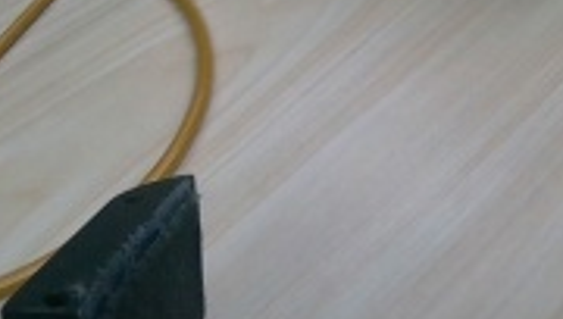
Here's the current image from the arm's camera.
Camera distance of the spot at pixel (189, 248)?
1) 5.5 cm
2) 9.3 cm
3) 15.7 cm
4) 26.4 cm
2
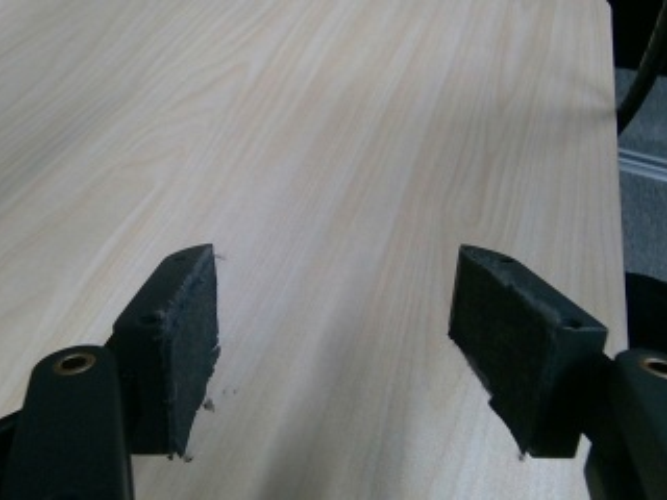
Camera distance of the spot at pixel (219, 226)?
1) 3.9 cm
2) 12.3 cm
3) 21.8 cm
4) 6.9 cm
3
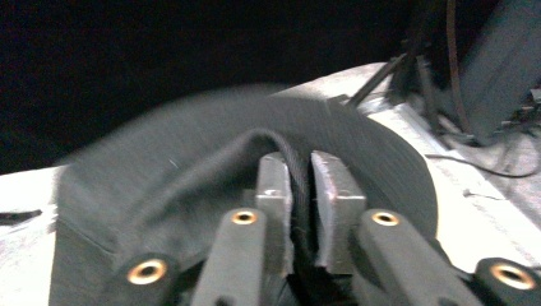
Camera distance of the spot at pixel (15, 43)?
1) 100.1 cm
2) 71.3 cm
2
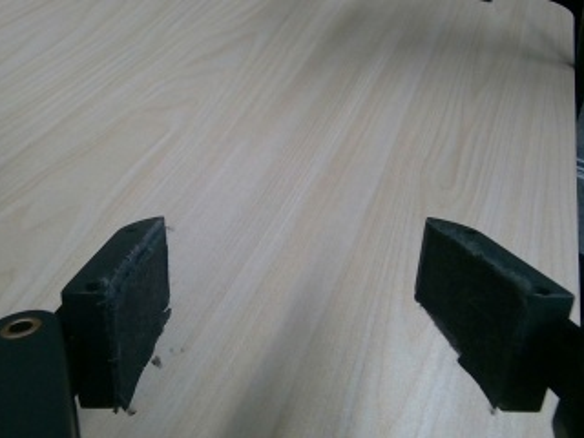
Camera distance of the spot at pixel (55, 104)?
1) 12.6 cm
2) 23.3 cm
2
